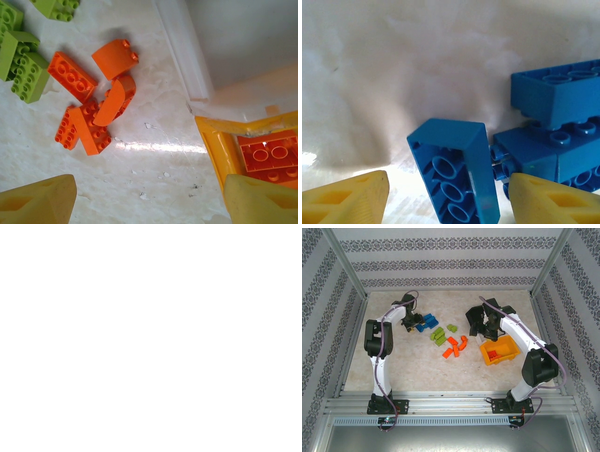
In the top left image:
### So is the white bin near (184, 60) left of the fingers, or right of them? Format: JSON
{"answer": "right"}

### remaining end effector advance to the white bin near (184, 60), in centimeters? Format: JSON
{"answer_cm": 9.0}

